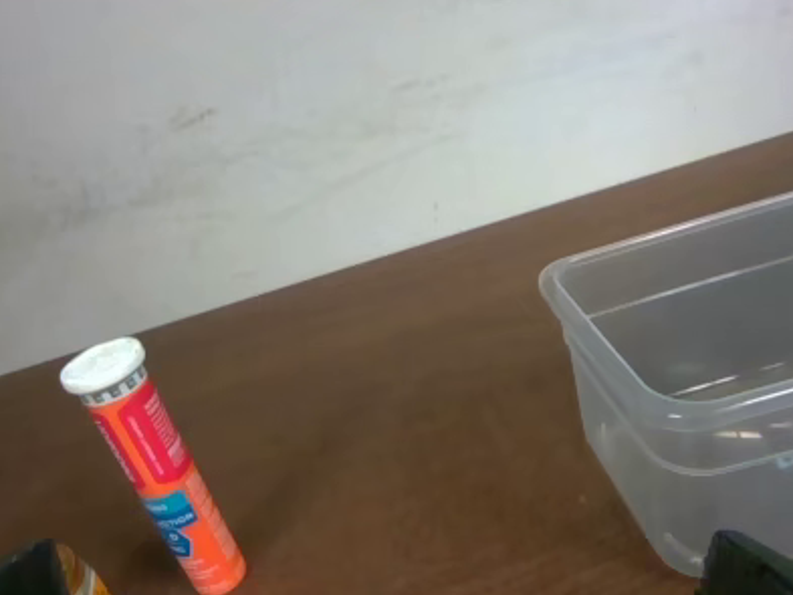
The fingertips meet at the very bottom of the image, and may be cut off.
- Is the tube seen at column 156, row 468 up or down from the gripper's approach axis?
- To aim directly at the tube seen at column 156, row 468, the end effector must shift, in its own frame, down.
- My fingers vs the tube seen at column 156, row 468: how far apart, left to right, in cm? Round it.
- 10 centimeters left to line up with the tube seen at column 156, row 468.
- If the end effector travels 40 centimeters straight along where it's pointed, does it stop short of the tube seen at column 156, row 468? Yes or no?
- No
